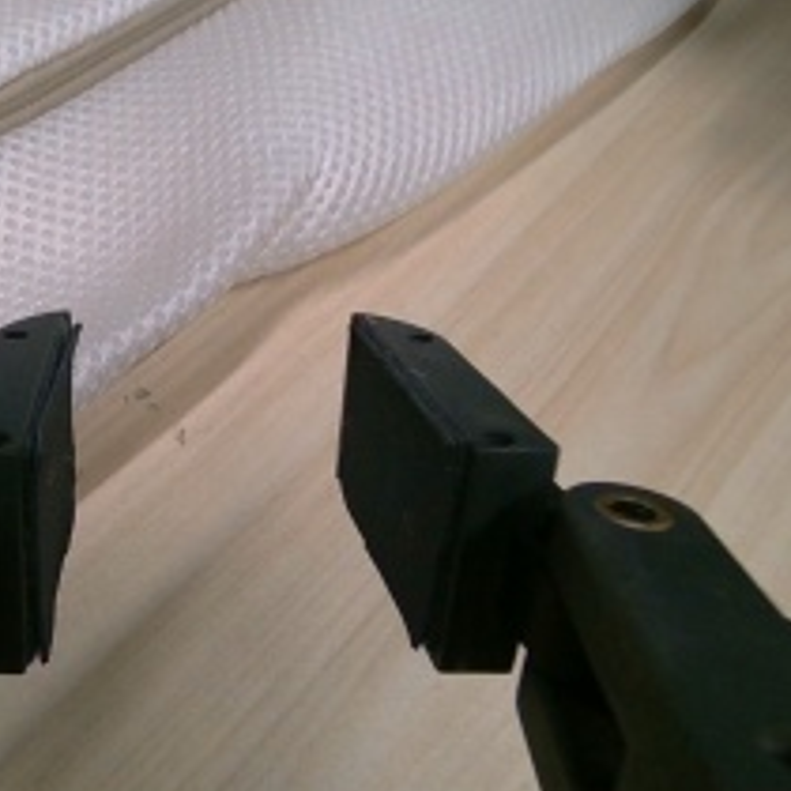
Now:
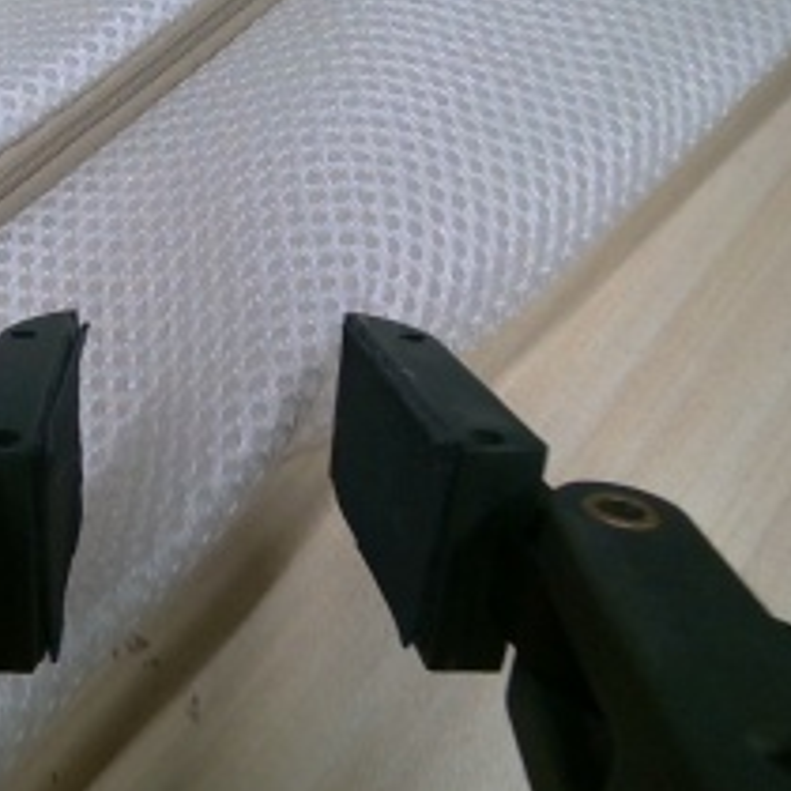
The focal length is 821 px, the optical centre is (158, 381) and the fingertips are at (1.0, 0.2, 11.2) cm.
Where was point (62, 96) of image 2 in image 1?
[100, 27]
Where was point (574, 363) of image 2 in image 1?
[460, 246]
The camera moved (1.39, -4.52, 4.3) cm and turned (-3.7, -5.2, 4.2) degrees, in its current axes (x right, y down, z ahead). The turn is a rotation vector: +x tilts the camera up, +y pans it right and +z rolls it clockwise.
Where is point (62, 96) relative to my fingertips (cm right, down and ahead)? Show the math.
Same point in image 1: (100, 27)
Lens distortion: small
Corrected for the turn = (100, 27) rotated by (3.7, 5.2, -4.2) degrees = (146, -34)
Parallax in y = -34 - 96 = -130 px
Pixels from centre = -34 - 381 = -415 px
Depth = (focal length * move down - pixels from centre * move ahead) / parallax = (821 * (-4.52) - (-415) * 4.3) / (-130) = (-3710.92 - (-1784.5)) / (-130) = -1926.42 / (-130) = 14.8 cm
Right of the camera = (x - centre x) * depth / focal length = (62 - 158) * 14.8 / 821 = -1.7 cm
Down from the camera = (y - centre y) * depth / focal length = (96 - 381) * 14.8 / 821 = -5.1 cm
Offset = (right, down, depth) - fingertips = (-1.7, -5.1, 14.8) - (1.0, 0.2, 11.2) = (-2.7, -5.3, 3.6) cm
Would closing now pinch that exact spot? no
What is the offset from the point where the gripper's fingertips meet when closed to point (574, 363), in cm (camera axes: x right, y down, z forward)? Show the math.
Same point in image 1: (460, 246)
Lens distortion: small
Corrected for the turn = (460, 246) rotated by (3.7, 5.2, -4.2) degrees = (539, 159)
Parallax in y = 159 - 363 = -204 px
Pixels from centre = 159 - 381 = -222 px
Depth = (focal length * move down - pixels from centre * move ahead) / parallax = (821 * (-4.52) - (-222) * 4.3) / (-204) = (-3710.92 - (-954.6)) / (-204) = -2756.32 / (-204) = 13.5 cm
Right of the camera = (x - centre x) * depth / focal length = (574 - 158) * 13.5 / 821 = 6.8 cm
Down from the camera = (y - centre y) * depth / focal length = (363 - 381) * 13.5 / 821 = -0.3 cm
Offset = (right, down, depth) - fingertips = (6.8, -0.3, 13.5) - (1.0, 0.2, 11.2) = (5.8, -0.5, 2.3) cm
Would closing now pinch that exact spot? no
